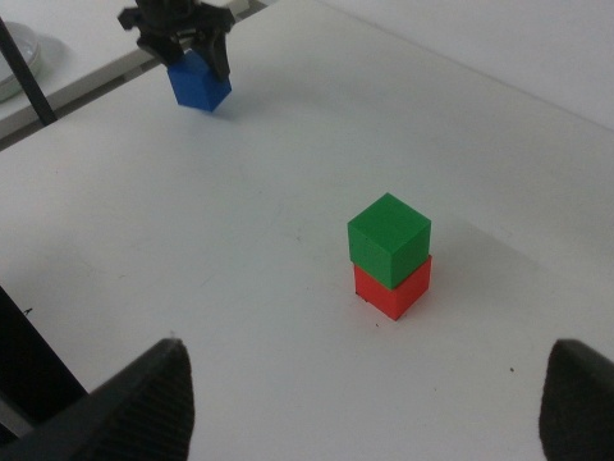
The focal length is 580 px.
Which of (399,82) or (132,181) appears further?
(399,82)

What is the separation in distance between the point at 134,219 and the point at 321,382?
0.927 feet

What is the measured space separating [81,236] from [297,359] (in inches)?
11.03

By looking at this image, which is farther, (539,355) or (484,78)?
(484,78)

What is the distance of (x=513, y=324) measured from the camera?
515mm

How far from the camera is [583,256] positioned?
0.56 m

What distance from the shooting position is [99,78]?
83.8 cm

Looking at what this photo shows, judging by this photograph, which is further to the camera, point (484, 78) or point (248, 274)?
point (484, 78)

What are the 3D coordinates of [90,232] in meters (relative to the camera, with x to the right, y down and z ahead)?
(-0.231, 0.002, 0.626)

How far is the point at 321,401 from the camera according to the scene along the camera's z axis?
1.574 ft

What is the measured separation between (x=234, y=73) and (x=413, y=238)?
0.45 m

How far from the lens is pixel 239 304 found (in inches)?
21.66

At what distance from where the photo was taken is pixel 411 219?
472 millimetres

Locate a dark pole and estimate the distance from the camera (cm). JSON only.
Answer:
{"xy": [14, 64], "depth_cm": 69.4}

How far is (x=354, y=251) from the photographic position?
49.5 centimetres

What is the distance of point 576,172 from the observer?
2.100ft

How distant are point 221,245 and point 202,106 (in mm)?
214

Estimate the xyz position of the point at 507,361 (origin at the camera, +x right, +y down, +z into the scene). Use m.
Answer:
(0.172, 0.113, 0.492)
